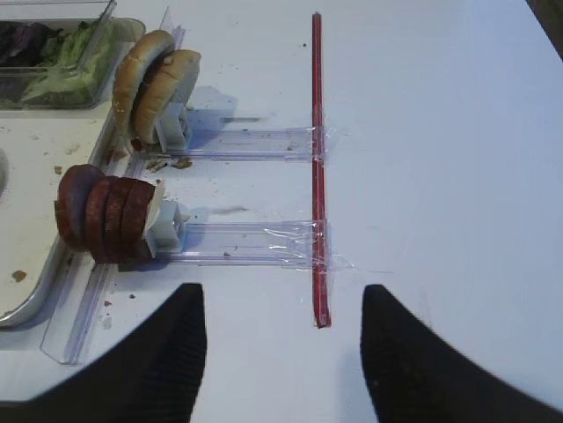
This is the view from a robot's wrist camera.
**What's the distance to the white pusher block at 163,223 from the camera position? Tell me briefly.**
Estimated at 31 cm.

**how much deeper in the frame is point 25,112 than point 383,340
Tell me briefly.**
Close to 34 cm.

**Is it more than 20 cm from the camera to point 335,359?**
yes

